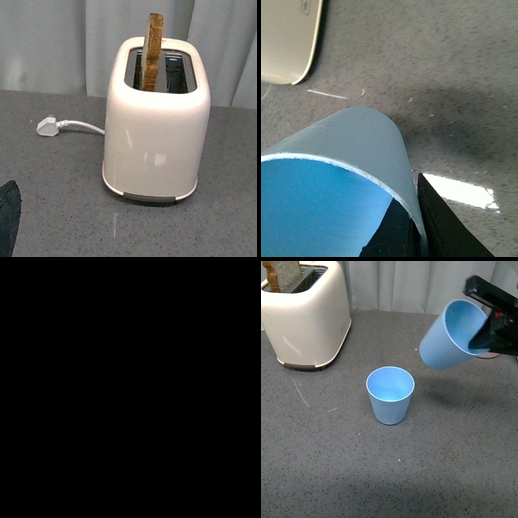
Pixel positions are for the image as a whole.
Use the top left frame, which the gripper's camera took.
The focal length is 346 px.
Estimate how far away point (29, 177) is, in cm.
51.3
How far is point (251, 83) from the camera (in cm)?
68.4
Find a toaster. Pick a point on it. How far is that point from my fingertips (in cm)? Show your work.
Where the fingertips would meet: at (165, 193), depth ~ 10.2 cm
Toaster: at (157, 126), depth ~ 40.5 cm
Ahead = object depth - fingertip depth = 40.5 - 10.2 = 30.3 cm
Right of the fingertips ~ 2.2 cm
Down from the fingertips ~ -2.4 cm
Total distance = sqrt(ahead**2 + right**2 + down**2) = sqrt(30.3**2 + 2.2**2 + (-2.4)**2) = 30.5 cm
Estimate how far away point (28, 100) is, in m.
0.705
